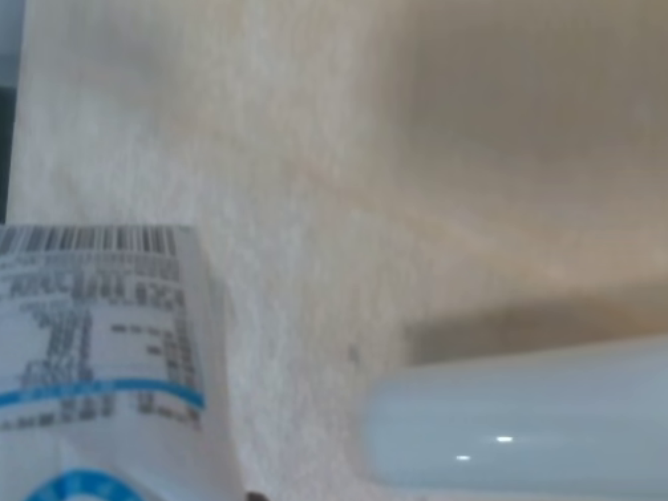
**Question:** Camera-to-pixel (436,25) range? Measure in cm.
**Answer:** 27.2 centimetres

**Question:** Camera-to-pixel (388,237) range? Measure in cm.
**Answer:** 29.4 centimetres

**Question:** Camera-to-pixel (197,121) range? Measure in cm.
**Answer:** 39.8 centimetres

**Question:** Camera-to-pixel (470,299) range? Measure in cm.
**Answer:** 26.3 centimetres

**Question:** Camera-to-pixel (272,336) range? Measure in cm.
**Answer:** 35.2 centimetres

**Question:** Camera-to-pixel (279,447) range? Measure in cm.
**Answer:** 34.9 centimetres

**Question:** Distance of pixel (197,121) relative to pixel (436,287)? Measure in cm.
**Answer:** 17.5 centimetres

**Question:** Report the depth value at pixel (436,287). Measure in cm.
**Answer:** 27.6 centimetres

